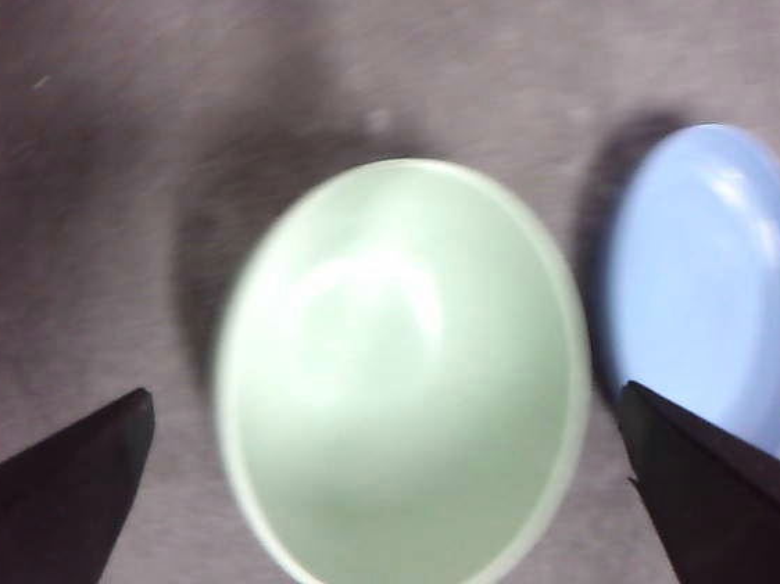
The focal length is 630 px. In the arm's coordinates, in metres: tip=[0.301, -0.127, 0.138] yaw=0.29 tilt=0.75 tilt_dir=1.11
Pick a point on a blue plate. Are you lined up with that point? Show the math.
Blue plate: pixel (711, 278)
Going straight down, the gripper lands at: (218, 384)
Error right in the picture ≈ 0.289 m
Error up in the picture ≈ 0.053 m
Picture right, in the arm's axes = (cos(yaw), sin(yaw)) = (cos(0.29), sin(0.29)) = (0.958, 0.286)
Picture up, in the arm's axes = (-sin(yaw), cos(yaw)) = (-0.286, 0.958)
Move = error right × picture right + error up × picture up = 0.289 × (0.958, 0.286) + 0.053 × (-0.286, 0.958) = (0.262, 0.133) m
Target = tip + move = (0.301, -0.127) + (0.262, 0.133) = (0.563, 0.006) m
Distance to move = √(0.262² + 0.133²) = 0.294 m
Lined up (within 0.02 m)? 0.294 ≥ 0.02, so no
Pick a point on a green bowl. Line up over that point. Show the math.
Green bowl: pixel (399, 368)
Going straight down, the gripper lands at: (218, 384)
Error right in the picture ≈ 0.071 m
Error up in the picture ≈ 0.004 m
Picture right, in the arm's axes = (cos(yaw), sin(yaw)) = (cos(0.29), sin(0.29)) = (0.958, 0.286)
Picture up, in the arm's axes = (-sin(yaw), cos(yaw)) = (-0.286, 0.958)
Move = error right × picture right + error up × picture up = 0.071 × (0.958, 0.286) + 0.004 × (-0.286, 0.958) = (0.067, 0.024) m
Target = tip + move = (0.301, -0.127) + (0.067, 0.024) = (0.368, -0.103) m
Distance to move = √(0.067² + 0.024²) = 0.071 m
Already lined up (within 0.02 m)? 0.071 ≥ 0.02, so no
